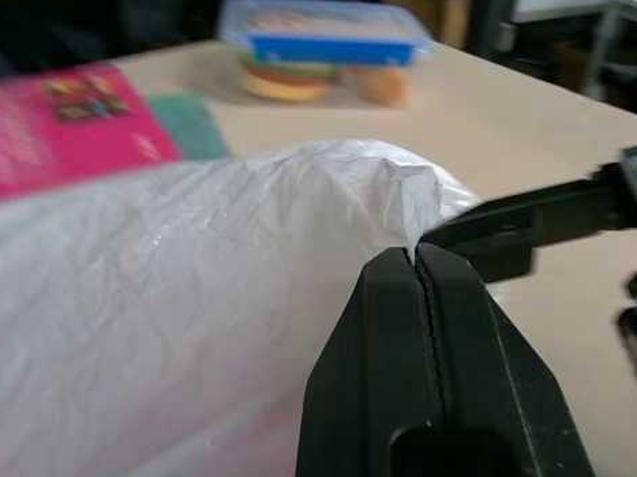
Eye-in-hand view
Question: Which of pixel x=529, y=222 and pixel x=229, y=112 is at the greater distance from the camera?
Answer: Pixel x=229, y=112

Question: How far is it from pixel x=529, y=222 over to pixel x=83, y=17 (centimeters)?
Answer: 94 centimetres

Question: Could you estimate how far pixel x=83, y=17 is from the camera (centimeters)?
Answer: 89 centimetres

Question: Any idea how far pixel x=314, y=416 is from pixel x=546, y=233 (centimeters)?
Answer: 11 centimetres

